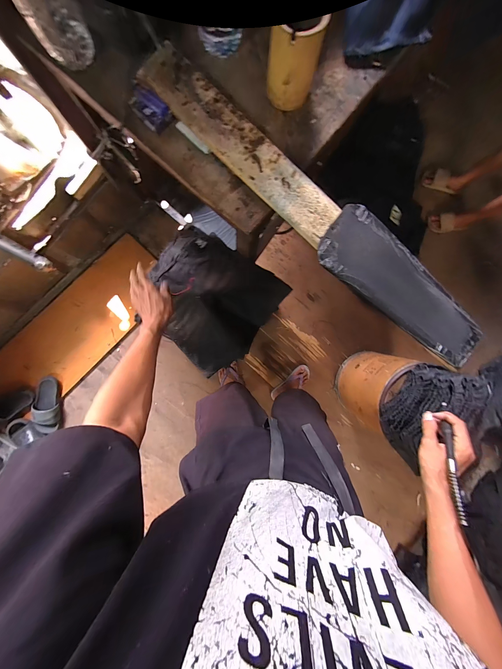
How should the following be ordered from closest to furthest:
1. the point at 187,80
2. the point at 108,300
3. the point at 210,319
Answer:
the point at 187,80 < the point at 210,319 < the point at 108,300

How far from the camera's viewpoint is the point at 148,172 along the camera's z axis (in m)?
1.199

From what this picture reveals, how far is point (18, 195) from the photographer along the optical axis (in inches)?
34.36

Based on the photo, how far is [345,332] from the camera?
1502mm

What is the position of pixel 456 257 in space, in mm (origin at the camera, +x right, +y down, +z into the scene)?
(1331, -500, 1618)

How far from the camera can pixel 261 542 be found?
27.3 cm

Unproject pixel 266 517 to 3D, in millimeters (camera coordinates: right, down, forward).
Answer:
(18, 223, 304)

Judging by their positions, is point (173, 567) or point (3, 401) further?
point (3, 401)

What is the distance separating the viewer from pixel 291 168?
54.3cm

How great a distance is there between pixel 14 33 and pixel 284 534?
3.575 feet

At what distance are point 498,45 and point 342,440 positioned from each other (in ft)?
7.539

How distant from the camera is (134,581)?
0.166 m

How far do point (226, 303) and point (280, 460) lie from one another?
0.516 meters

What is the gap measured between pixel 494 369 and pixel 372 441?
848 mm

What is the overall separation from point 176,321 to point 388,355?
1180 millimetres

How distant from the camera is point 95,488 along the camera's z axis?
0.210 meters

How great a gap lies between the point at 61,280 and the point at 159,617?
150.5 centimetres

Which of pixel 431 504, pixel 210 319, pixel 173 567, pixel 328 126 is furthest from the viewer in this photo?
pixel 210 319

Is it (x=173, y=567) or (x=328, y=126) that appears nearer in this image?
(x=173, y=567)

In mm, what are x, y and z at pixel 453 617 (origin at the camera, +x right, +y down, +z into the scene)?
(278, 388, 342)

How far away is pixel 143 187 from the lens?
4.039ft

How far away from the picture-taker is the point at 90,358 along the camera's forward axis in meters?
1.341

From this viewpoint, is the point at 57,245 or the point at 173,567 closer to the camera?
the point at 173,567
